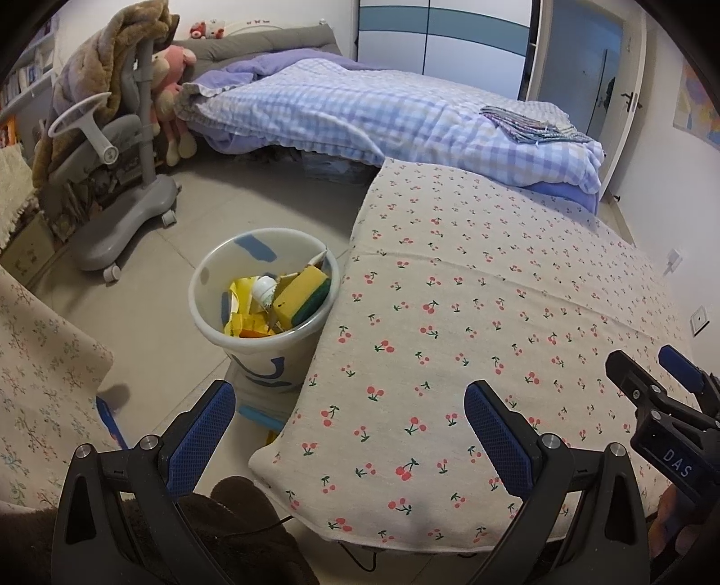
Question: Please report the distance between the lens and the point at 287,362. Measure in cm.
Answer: 31.6cm

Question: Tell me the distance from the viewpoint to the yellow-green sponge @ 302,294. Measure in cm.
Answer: 27.0cm

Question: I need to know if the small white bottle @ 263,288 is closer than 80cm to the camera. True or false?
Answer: true

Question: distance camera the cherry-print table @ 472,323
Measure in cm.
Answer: 26.0cm

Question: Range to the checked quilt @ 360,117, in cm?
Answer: 60.3cm

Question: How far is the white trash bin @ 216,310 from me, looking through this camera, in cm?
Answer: 36.2cm

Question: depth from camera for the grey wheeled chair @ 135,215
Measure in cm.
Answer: 77.0cm

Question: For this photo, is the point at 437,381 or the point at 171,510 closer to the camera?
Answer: the point at 171,510

